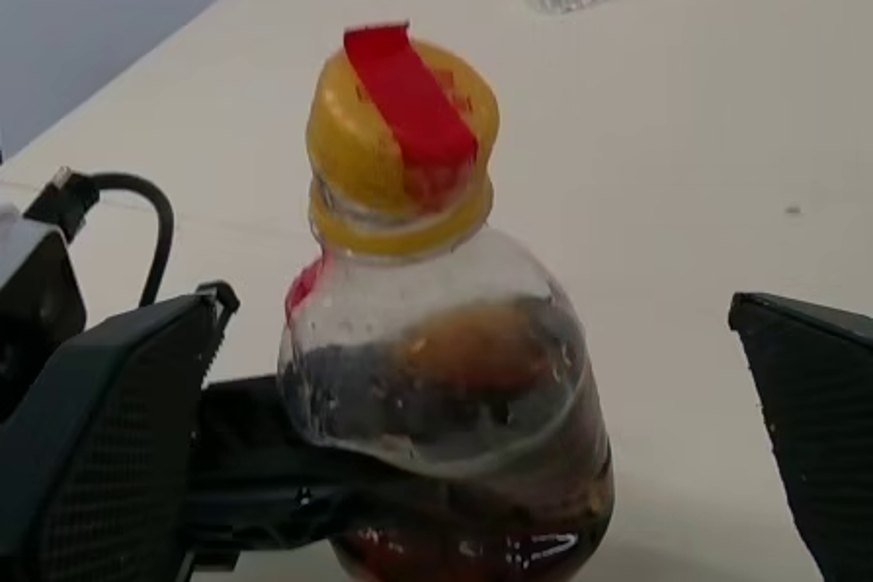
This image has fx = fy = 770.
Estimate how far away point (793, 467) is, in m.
0.091
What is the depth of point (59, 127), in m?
0.796
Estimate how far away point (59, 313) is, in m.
0.193
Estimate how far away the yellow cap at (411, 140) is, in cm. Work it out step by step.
Actual size: about 2.8 cm
Edges: (307, 140), (495, 140)
Size in the image = 495 - 307 = 188 px
Depth = focal length * actual size / size in the image = 770 * 2.8 / 188 = 11.5 cm
